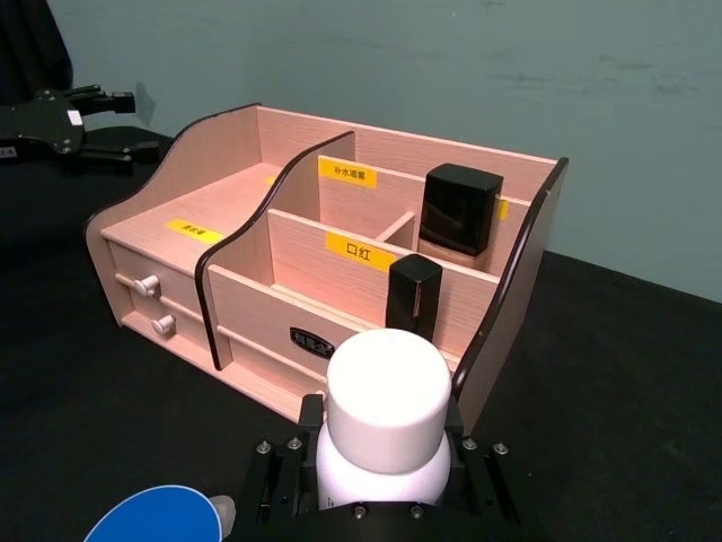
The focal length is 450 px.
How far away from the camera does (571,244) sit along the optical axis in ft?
1.550

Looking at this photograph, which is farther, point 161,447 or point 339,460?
point 161,447

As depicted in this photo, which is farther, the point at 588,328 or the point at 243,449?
the point at 588,328

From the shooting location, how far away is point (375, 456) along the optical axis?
0.116 metres

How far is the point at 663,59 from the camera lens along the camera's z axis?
359 millimetres

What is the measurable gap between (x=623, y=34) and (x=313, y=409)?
0.401 meters

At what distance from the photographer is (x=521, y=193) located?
315mm

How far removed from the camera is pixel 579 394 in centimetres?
30.5

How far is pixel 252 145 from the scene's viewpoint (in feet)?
1.375

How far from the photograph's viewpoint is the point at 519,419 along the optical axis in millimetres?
288

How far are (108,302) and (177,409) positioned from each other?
114mm

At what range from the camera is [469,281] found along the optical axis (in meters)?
0.240

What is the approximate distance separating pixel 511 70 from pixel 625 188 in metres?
0.156

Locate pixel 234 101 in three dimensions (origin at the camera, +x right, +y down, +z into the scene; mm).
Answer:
(-185, -253, 658)

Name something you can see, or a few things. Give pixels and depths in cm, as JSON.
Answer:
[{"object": "blue lid", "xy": [158, 519], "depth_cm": 17.4}, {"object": "round white cap", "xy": [388, 394], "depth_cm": 11.6}]

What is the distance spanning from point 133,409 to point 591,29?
1.520 ft

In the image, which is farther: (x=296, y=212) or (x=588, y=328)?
(x=588, y=328)

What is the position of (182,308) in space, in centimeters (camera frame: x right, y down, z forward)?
(-12.1, 2.6, 30.5)
